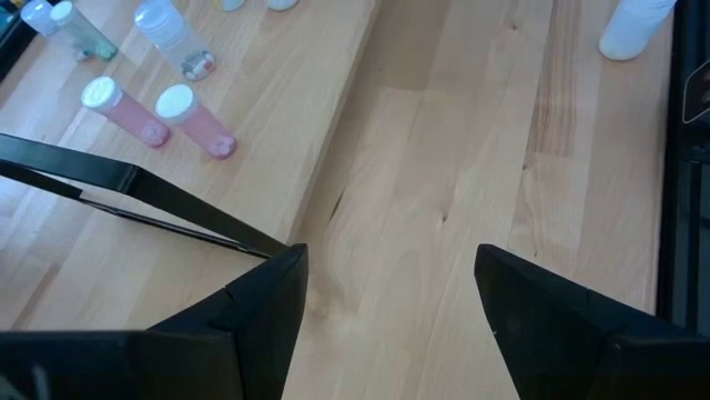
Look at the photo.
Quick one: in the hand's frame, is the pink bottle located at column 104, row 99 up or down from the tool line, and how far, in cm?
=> up by 3.9
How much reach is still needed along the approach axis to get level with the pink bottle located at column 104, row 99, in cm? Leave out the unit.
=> 16.2
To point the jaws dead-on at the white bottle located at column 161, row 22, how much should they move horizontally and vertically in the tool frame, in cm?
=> left by 16.3 and up by 9.3
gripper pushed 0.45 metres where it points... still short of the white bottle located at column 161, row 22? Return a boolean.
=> false
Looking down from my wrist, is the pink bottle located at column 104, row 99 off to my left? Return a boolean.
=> true
